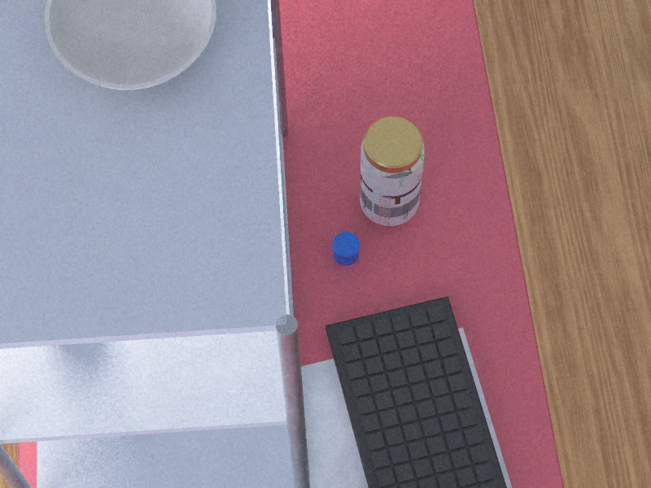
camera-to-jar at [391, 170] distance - 1.50 m
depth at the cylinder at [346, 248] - 1.59 m
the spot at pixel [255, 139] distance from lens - 0.99 m
